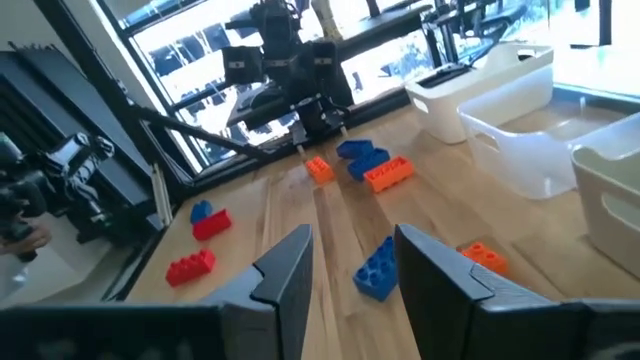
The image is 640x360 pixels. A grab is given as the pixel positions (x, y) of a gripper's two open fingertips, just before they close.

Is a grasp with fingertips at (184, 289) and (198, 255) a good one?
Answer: Yes

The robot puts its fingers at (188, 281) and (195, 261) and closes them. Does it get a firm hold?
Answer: Yes

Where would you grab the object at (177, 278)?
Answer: [[204, 279], [215, 248]]

